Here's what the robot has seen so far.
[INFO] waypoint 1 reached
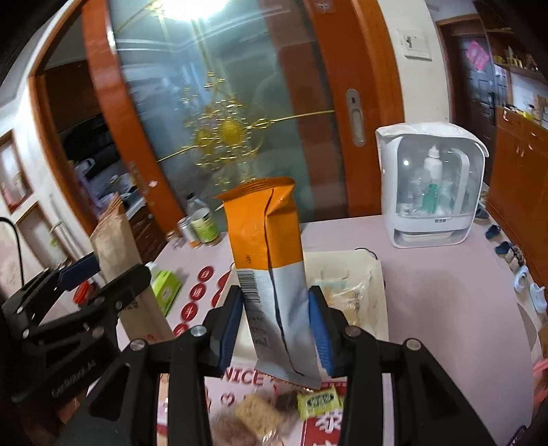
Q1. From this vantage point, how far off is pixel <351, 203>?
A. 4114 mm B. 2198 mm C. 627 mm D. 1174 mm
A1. C

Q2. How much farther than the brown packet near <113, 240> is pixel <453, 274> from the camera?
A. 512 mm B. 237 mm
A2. B

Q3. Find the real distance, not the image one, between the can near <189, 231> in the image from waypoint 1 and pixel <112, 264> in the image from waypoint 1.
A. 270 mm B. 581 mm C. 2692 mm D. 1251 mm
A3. B

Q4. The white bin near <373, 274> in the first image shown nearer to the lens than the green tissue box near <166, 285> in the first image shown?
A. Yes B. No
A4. A

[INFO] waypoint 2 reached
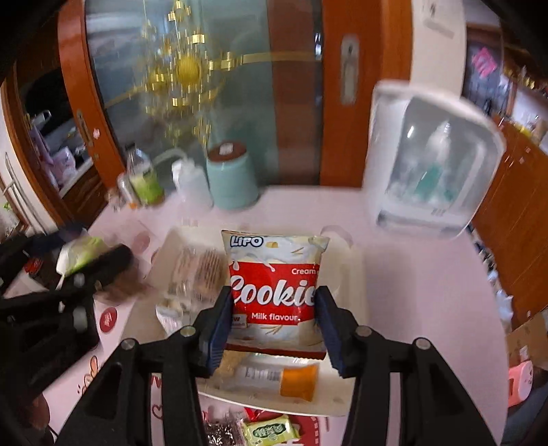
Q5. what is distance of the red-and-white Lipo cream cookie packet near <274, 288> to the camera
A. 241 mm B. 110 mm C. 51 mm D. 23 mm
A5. B

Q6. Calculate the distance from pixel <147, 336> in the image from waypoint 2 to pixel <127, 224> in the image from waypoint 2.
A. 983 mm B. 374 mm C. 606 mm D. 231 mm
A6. B

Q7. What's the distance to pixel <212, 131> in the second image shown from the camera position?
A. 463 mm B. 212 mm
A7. A

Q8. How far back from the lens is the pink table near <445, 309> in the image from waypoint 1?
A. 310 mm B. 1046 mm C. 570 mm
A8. A

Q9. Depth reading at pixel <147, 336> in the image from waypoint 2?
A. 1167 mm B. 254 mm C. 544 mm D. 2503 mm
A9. B

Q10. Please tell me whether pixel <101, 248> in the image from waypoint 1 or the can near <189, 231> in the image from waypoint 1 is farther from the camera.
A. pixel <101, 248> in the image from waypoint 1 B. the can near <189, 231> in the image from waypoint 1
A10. B

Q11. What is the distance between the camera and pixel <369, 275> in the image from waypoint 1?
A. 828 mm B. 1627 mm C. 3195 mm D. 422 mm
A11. D

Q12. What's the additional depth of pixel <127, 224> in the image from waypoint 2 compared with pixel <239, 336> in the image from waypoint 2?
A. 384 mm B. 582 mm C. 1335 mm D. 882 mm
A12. A

